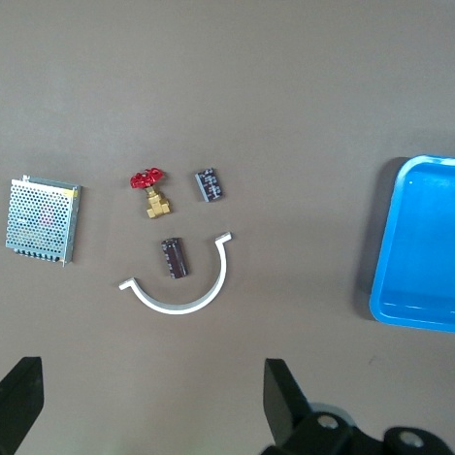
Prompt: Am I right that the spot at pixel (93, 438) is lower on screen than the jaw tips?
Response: yes

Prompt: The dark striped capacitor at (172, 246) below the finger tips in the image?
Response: no

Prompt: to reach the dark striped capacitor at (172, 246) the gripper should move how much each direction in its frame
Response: right 2 mm; up 8 mm; forward 437 mm

